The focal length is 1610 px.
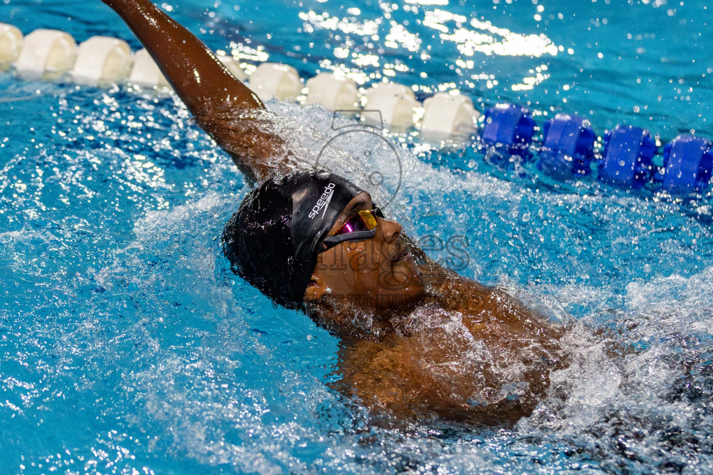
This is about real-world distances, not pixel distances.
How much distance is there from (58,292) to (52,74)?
12.3 feet

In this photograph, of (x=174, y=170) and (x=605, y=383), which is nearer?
(x=605, y=383)

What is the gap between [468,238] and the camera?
6689mm

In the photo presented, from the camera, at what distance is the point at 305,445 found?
14.9 feet

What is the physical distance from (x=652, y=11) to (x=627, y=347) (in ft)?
19.5

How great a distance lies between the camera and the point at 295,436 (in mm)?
4598

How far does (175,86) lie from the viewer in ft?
17.8

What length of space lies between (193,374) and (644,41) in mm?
5795

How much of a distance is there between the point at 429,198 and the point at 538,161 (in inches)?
46.1

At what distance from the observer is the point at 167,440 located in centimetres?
463

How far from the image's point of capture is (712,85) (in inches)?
363

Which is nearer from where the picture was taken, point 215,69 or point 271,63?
point 215,69

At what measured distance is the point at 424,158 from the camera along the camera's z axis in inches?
316

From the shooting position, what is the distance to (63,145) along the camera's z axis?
7598mm

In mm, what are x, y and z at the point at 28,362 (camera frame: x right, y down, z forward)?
(-1026, 390, 5051)

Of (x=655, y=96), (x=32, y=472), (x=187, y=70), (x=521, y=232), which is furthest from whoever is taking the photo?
(x=655, y=96)

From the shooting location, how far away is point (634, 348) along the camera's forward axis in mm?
4840

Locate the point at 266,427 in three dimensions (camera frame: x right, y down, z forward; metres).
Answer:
(-0.26, 0.55, 4.66)

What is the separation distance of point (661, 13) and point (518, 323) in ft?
19.3

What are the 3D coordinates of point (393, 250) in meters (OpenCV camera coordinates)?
(0.10, 0.04, 4.47)

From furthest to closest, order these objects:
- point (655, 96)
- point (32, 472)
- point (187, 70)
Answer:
point (655, 96) → point (187, 70) → point (32, 472)

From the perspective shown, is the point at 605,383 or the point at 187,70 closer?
the point at 605,383

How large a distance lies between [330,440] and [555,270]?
2140mm
